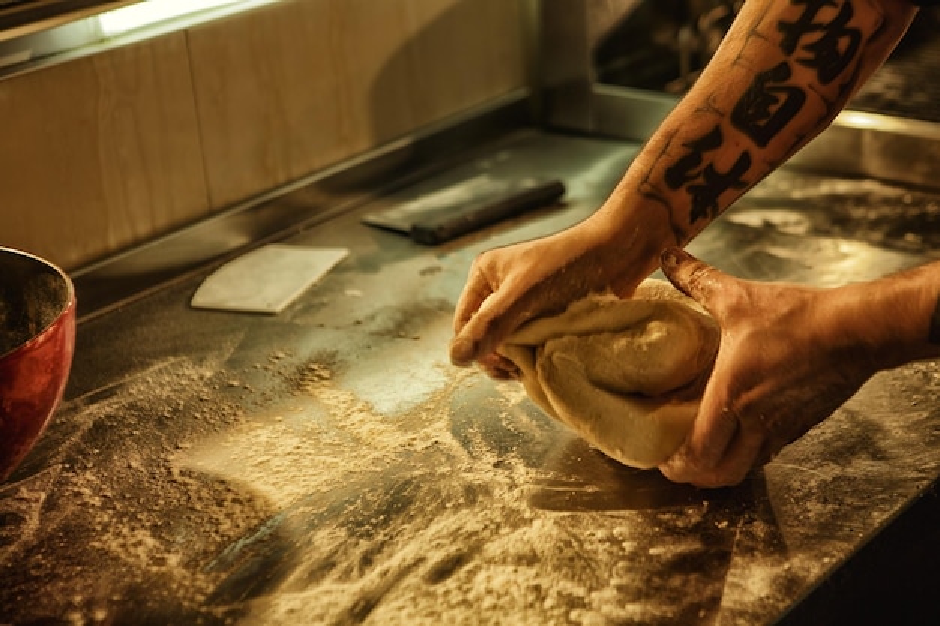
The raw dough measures 14 cm across.
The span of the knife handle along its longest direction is 15 cm.
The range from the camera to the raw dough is 124 cm.
